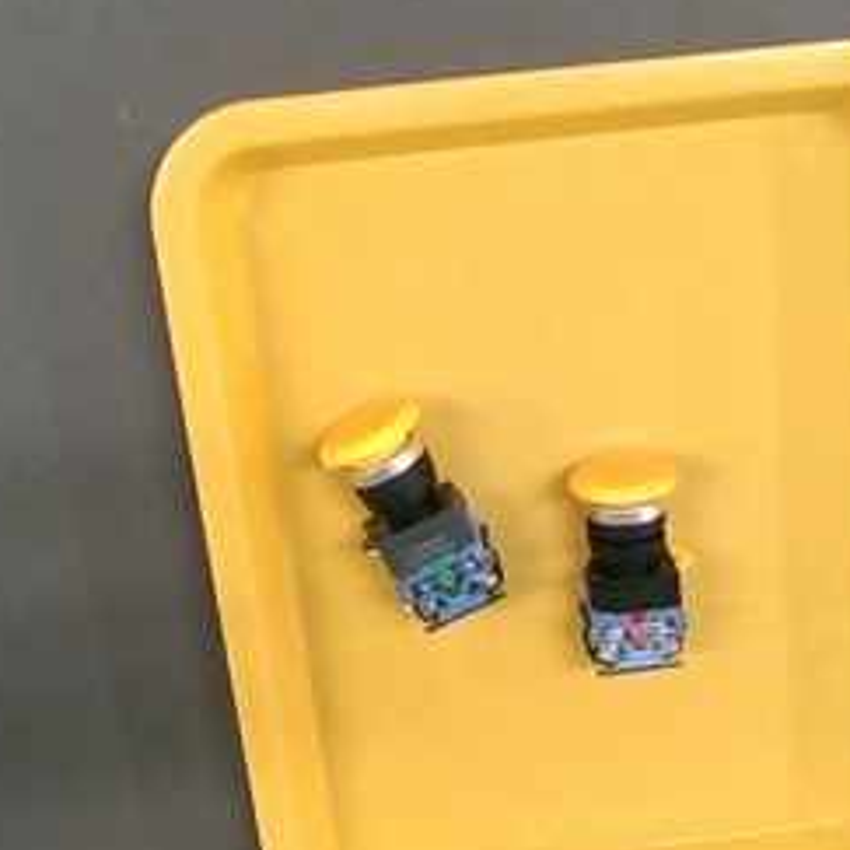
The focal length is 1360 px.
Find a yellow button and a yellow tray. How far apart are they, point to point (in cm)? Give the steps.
Yellow button: pixel (369, 431), depth ≈ 46.4 cm
Yellow tray: pixel (680, 257), depth ≈ 48.5 cm
Difference in the image plane ≈ 12.7 cm
Depth difference = 48.5 − 46.4 = 2.1 cm
Straight-line distance = √(difference in the image plane² + depth difference²) = √(12.7² + 2.1²) = 12.9 cm
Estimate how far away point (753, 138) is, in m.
0.473
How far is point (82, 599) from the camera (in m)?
0.514
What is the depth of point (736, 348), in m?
0.496
